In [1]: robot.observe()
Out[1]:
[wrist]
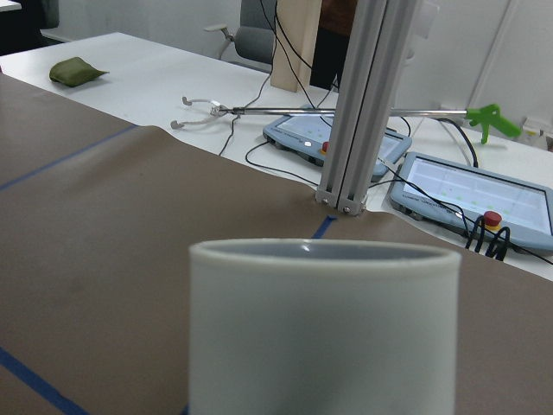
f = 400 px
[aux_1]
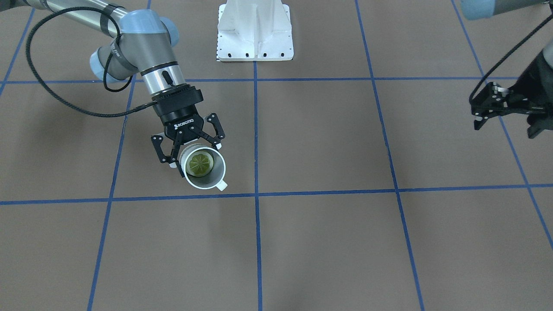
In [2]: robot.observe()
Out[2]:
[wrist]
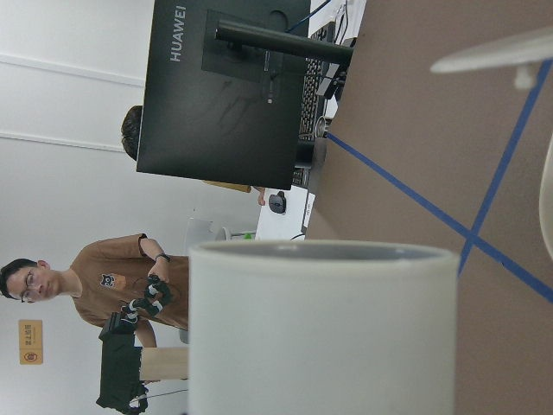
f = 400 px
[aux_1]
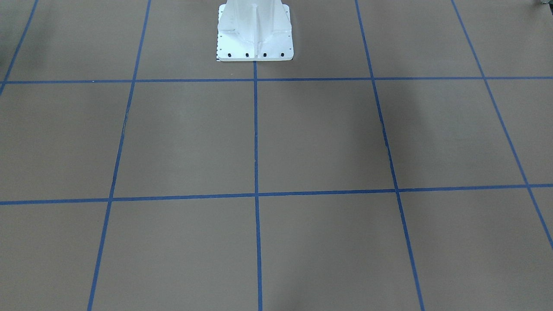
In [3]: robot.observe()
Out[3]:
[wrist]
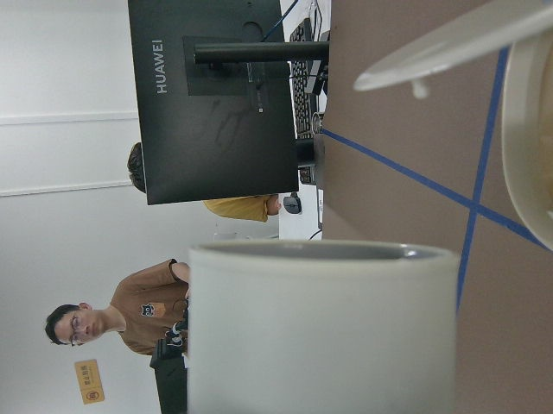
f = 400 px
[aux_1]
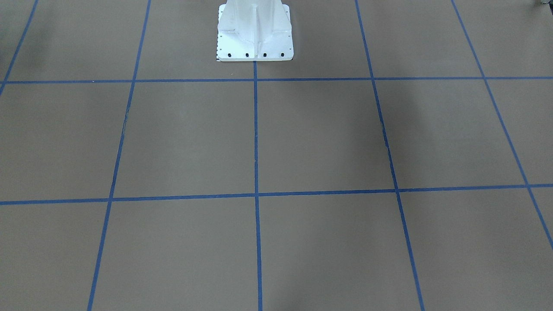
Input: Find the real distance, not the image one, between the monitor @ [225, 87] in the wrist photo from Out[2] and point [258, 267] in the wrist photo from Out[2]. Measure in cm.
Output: Between the monitor @ [225, 87] in the wrist photo from Out[2] and point [258, 267] in the wrist photo from Out[2], the distance is 72.0 centimeters.
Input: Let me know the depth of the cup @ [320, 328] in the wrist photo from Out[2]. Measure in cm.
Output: From where the picture was taken, the cup @ [320, 328] in the wrist photo from Out[2] is about 12.2 centimeters away.
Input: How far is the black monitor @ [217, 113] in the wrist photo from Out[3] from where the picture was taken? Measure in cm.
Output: The photo places the black monitor @ [217, 113] in the wrist photo from Out[3] at a depth of 81.3 centimeters.
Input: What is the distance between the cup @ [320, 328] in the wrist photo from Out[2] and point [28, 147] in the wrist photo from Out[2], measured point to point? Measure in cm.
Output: The estimated distance from point [28, 147] in the wrist photo from Out[2] to the cup @ [320, 328] in the wrist photo from Out[2] is 273.5 centimeters.
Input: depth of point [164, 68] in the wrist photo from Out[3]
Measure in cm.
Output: The scene depth at point [164, 68] in the wrist photo from Out[3] is 78.3 centimeters.
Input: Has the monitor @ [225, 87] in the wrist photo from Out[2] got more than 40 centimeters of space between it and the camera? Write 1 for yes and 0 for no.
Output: 1
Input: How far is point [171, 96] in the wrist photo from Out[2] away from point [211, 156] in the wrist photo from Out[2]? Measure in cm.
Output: The distance of point [171, 96] in the wrist photo from Out[2] from point [211, 156] in the wrist photo from Out[2] is about 13.2 centimeters.
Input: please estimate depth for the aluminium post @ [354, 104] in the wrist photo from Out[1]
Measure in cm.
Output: The range from the camera to the aluminium post @ [354, 104] in the wrist photo from Out[1] is 47.2 centimeters.
